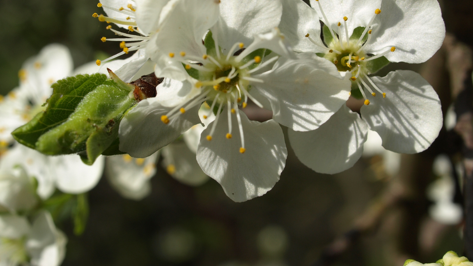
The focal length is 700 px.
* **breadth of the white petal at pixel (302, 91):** 10 mm.
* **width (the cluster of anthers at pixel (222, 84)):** 13 mm.
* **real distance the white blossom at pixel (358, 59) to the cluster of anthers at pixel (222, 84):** 19 mm.
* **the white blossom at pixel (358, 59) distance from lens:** 96 mm.
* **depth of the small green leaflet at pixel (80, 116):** 86 mm.
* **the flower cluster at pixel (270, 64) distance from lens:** 92 mm.
